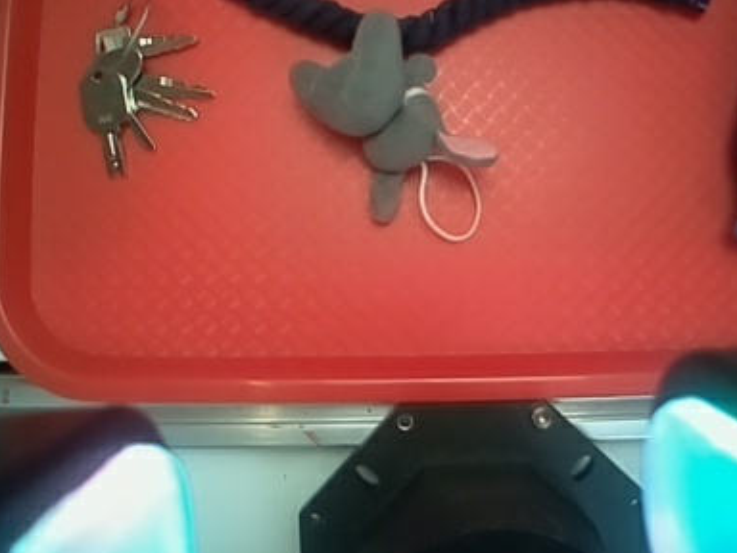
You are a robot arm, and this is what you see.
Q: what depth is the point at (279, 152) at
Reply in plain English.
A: Depth: 29.6 centimetres.
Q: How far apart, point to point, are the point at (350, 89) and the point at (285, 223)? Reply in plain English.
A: About 7.4 centimetres, straight-line.
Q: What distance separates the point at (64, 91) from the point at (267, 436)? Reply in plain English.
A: 19.2 centimetres or so.
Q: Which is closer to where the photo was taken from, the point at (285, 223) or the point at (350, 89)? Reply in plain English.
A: The nearer one is the point at (350, 89).
